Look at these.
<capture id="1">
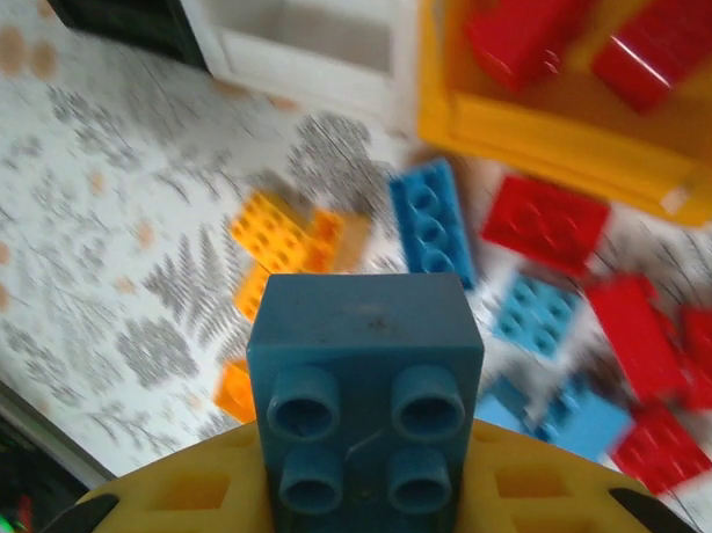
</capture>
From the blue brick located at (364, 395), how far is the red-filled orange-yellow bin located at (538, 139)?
About 14.7 cm
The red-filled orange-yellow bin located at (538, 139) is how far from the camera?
About 17.7 cm
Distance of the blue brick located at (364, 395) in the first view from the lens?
About 6.8 cm
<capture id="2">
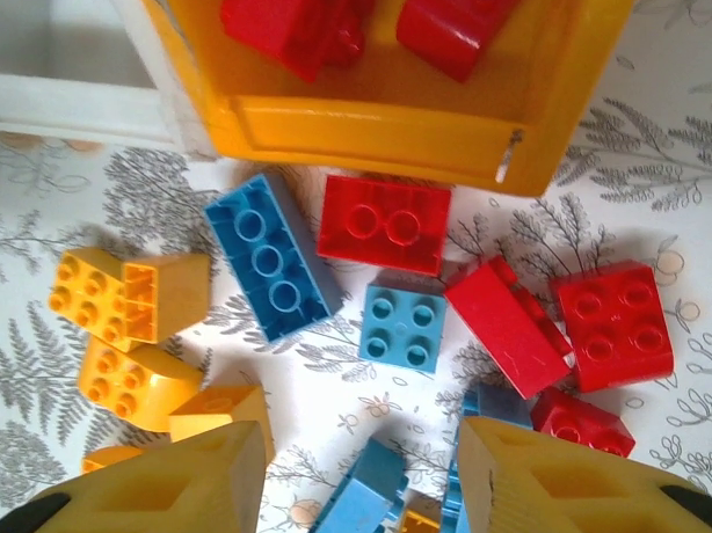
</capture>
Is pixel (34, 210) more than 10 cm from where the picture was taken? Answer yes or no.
Yes
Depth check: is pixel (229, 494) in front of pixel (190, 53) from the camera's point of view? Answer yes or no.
Yes
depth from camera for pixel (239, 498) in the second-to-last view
About 6.3 cm
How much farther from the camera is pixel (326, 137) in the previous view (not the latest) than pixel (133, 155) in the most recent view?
3.9 cm
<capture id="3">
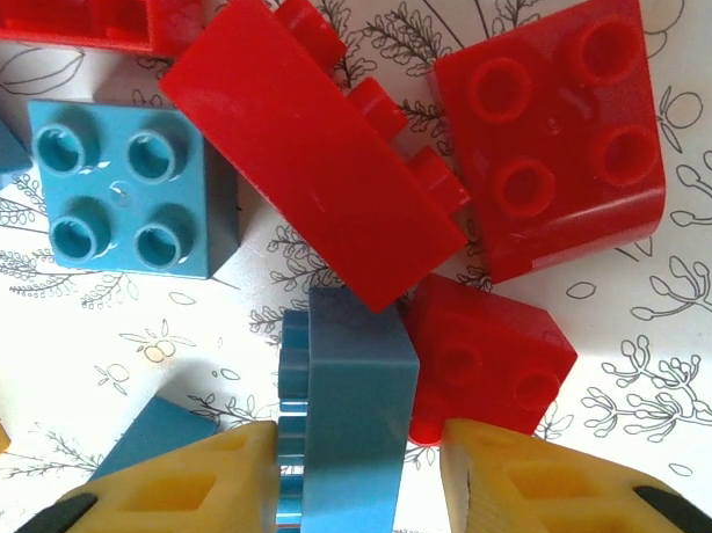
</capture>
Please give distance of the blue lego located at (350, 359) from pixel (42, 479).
About 12.1 cm
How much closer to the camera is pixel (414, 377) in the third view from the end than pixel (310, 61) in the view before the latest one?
8.0 cm
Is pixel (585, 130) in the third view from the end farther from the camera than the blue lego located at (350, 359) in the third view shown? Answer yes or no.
Yes
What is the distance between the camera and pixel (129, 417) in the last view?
About 12.5 cm
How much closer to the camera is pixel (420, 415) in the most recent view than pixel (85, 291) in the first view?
25.1 cm
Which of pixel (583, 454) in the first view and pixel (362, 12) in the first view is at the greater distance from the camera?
Pixel (362, 12) in the first view
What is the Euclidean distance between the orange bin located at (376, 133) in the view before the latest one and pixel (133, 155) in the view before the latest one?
About 13.3 cm
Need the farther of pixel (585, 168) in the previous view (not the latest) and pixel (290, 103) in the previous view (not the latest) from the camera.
Pixel (585, 168) in the previous view (not the latest)
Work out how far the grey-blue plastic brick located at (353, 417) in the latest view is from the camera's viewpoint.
About 8.0 cm
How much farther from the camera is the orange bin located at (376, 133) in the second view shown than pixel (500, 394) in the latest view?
5.7 cm
